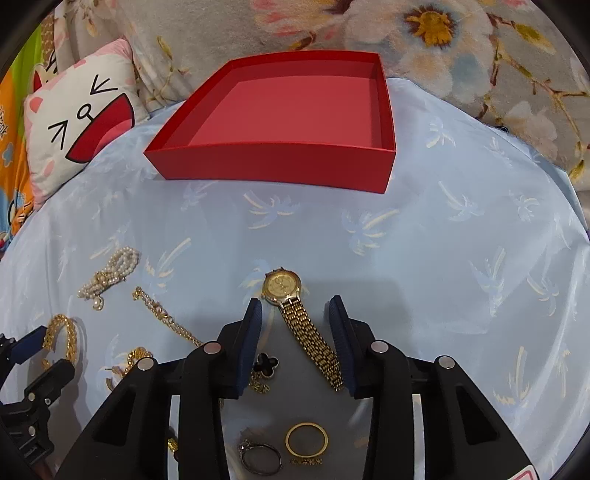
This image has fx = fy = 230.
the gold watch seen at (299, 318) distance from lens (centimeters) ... 12.2
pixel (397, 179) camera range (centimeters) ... 18.6
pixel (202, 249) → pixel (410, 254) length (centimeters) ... 14.9
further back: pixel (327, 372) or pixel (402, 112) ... pixel (402, 112)
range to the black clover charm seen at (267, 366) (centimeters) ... 10.6
